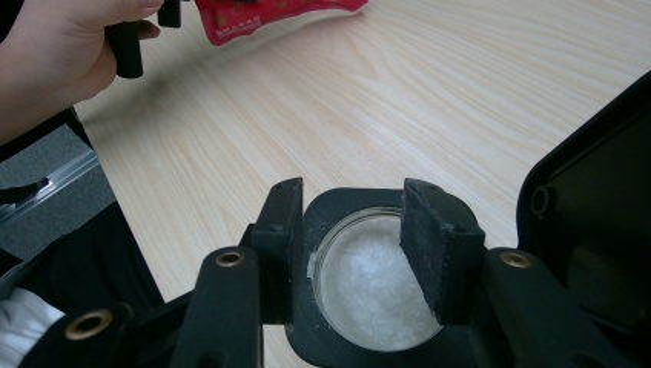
Could you work out the distance between point (366,28) and the container at (369,282), in cm?
Answer: The 3D distance between point (366,28) and the container at (369,282) comes to 26.3 cm.
What's the camera depth reading for the container at (369,282), in cm?
Answer: Judging by eye, the container at (369,282) is 14.3 cm from the camera.
Can you tell how far point (366,28) is from the camera, in cm?
Answer: Seen from the camera, point (366,28) lies at a depth of 32.1 cm.
